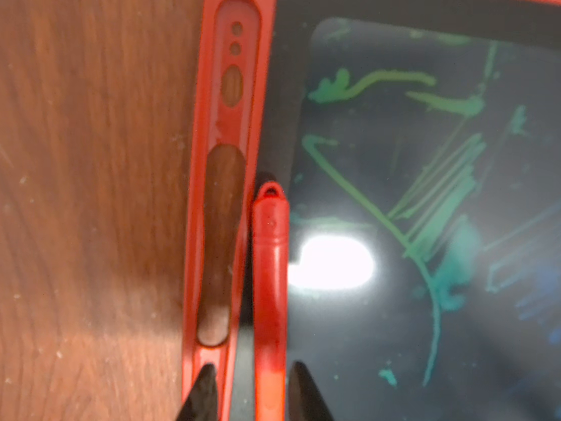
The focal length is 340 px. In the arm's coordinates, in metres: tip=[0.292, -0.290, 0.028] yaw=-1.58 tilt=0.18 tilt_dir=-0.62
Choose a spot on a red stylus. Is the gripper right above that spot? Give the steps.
Red stylus: pixel (269, 288)
Going straight down, the gripper lands at: (257, 371)
Error right in the image ~ 0.004 m
Error up in the image ~ 0.025 m
Image right, in the arm's axes = (cos(yaw), sin(yaw)) = (cos(-1.58), sin(-1.58)) = (-0.009, -1.000)
Image up, in the arm's axes = (-sin(yaw), cos(yaw)) = (1.000, -0.009)
Move = error right * image right + error up * image up = 0.004 * (-0.009, -1.000) + 0.025 * (1.000, -0.009) = (0.025, -0.004) m
New position = tip + move = (0.292, -0.290) + (0.025, -0.004) = (0.317, -0.294) m
Length of the move = sqrt(0.025**2 + (-0.004)**2) = 0.025 m
Lined up (within 0.02 m)? 0.025 >= 0.02, so no
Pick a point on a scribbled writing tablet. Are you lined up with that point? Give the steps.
Scribbled writing tablet: pixel (512, 236)
Going straight down, the gripper lands at: (257, 371)
Error right in the image ~ 0.076 m
Error up in the image ~ 0.032 m
Image right, in the arm's axes = (cos(yaw), sin(yaw)) = (cos(-1.58), sin(-1.58)) = (-0.009, -1.000)
Image up, in the arm's axes = (-sin(yaw), cos(yaw)) = (1.000, -0.009)
Move = error right * image right + error up * image up = 0.076 * (-0.009, -1.000) + 0.032 * (1.000, -0.009) = (0.031, -0.076) m
New position = tip + move = (0.292, -0.290) + (0.031, -0.076) = (0.323, -0.366) m
Length of the move = sqrt(0.031**2 + (-0.076)**2) = 0.082 m
Lined up (within 0.02 m)? 0.082 >= 0.02, so no
